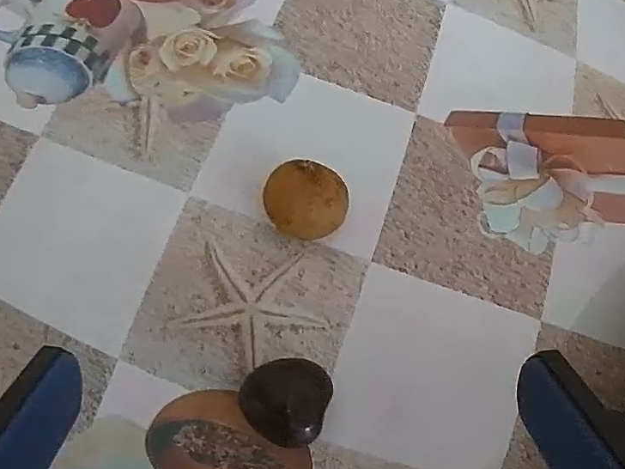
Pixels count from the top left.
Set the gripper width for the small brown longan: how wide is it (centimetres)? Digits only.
2.7
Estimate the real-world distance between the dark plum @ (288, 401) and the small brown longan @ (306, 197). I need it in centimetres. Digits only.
6.1
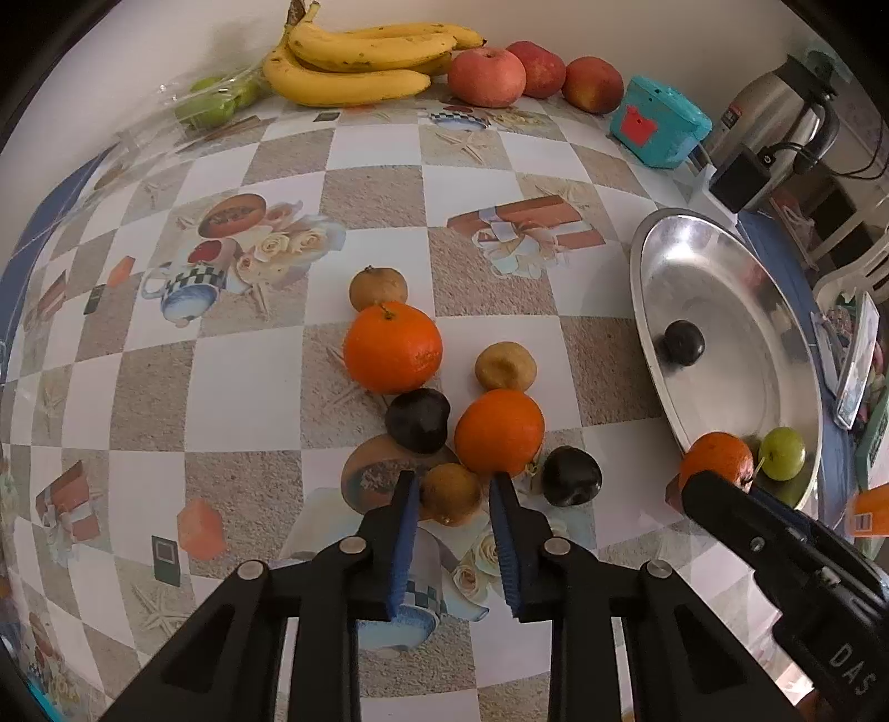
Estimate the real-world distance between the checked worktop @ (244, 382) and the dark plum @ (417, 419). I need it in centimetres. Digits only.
9.0
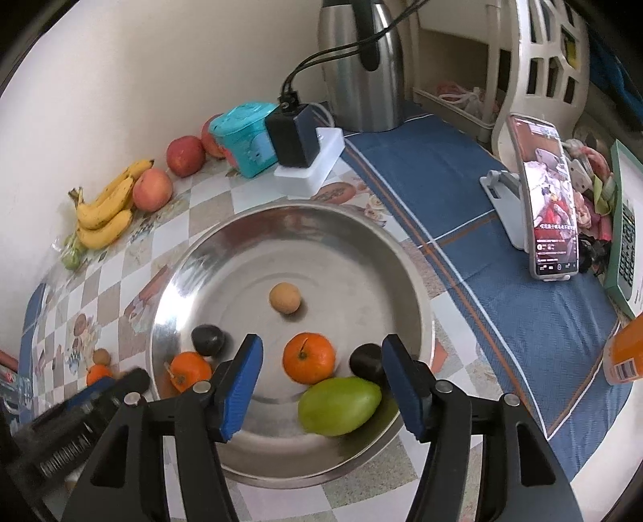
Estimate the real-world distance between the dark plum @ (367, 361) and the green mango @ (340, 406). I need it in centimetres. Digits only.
3.6
